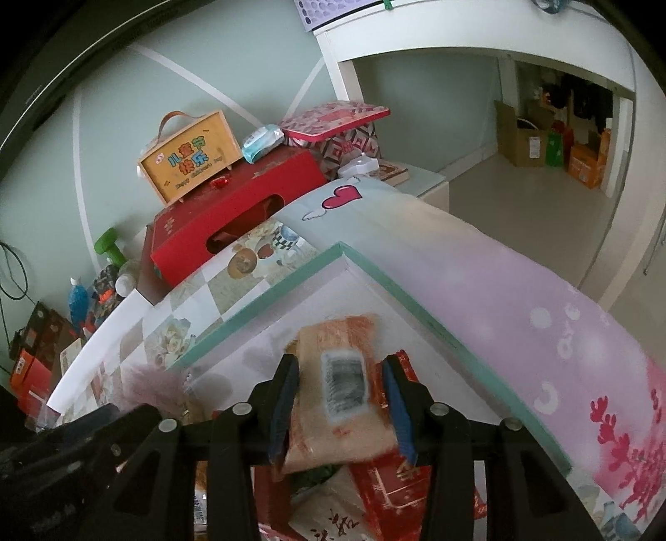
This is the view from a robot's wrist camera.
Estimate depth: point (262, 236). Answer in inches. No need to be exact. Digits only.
12
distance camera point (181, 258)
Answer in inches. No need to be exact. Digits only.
14
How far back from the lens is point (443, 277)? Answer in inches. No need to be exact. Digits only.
8
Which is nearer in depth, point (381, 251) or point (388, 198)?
point (381, 251)
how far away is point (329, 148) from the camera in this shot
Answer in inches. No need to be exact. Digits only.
18
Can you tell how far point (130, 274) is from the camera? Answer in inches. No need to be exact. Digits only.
14
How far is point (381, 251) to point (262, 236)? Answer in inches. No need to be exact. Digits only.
6
